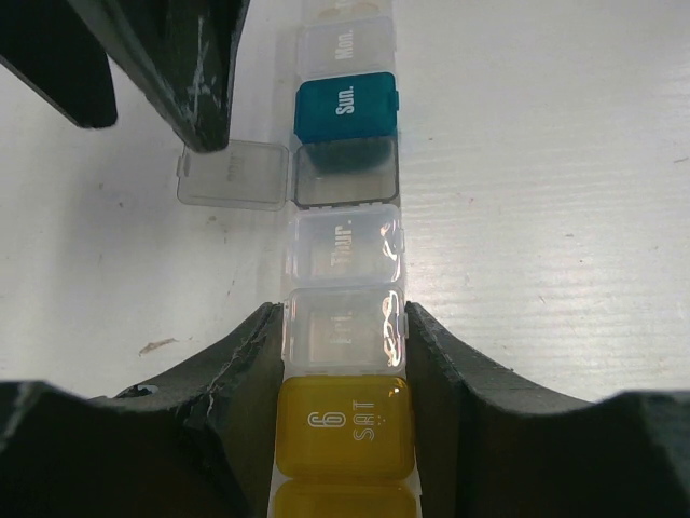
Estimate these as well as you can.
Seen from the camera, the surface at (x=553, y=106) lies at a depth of 0.17 meters.
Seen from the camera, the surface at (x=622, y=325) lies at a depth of 0.14 meters.
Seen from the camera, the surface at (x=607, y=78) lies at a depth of 0.17 meters.
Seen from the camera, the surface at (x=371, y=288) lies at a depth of 0.14 meters.
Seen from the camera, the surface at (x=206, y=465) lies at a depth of 0.07 meters.
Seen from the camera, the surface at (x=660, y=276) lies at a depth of 0.14 meters.
